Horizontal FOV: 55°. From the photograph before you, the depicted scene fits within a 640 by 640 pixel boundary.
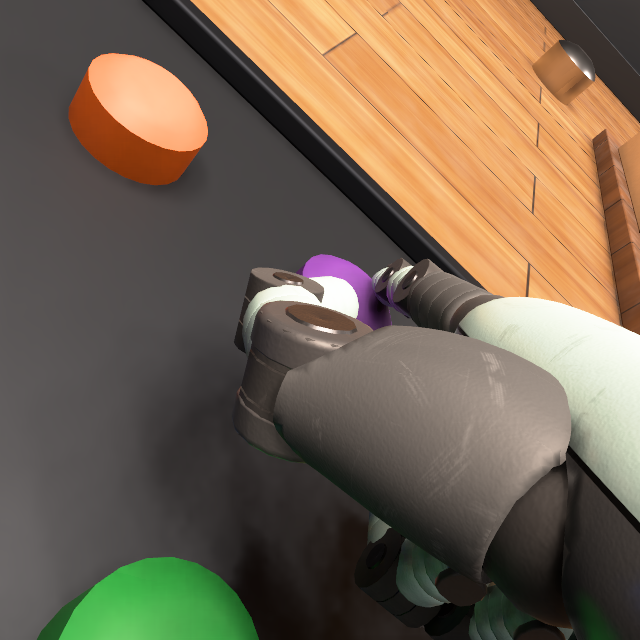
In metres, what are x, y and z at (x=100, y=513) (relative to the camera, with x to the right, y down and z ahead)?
(-0.046, 0.041, 0.129)

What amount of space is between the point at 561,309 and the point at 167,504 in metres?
0.094

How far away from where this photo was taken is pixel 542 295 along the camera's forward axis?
1.562ft

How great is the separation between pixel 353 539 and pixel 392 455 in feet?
0.324

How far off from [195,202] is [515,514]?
16.0cm

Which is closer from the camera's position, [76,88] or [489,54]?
[76,88]

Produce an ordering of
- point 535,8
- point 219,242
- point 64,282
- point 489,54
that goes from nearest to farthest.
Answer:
point 64,282
point 219,242
point 489,54
point 535,8

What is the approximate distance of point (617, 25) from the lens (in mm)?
1586

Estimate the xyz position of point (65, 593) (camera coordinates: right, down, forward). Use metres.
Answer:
(-0.048, 0.052, 0.116)

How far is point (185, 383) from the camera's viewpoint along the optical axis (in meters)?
0.161

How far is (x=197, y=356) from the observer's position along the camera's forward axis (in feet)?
0.553

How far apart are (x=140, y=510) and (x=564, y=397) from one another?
96mm

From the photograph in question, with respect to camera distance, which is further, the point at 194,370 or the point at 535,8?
the point at 535,8

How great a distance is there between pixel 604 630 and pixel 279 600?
3.97 inches

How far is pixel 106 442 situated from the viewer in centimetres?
13.8

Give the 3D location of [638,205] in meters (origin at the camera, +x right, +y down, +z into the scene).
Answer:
(0.388, -0.139, 0.744)

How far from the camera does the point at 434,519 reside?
76 mm

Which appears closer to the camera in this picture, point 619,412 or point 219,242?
point 619,412

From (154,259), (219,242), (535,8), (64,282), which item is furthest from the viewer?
(535,8)

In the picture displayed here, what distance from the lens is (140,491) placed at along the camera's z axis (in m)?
0.137

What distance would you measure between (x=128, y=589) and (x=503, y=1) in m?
1.370

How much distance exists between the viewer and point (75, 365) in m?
0.144

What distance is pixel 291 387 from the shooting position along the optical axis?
0.092 meters
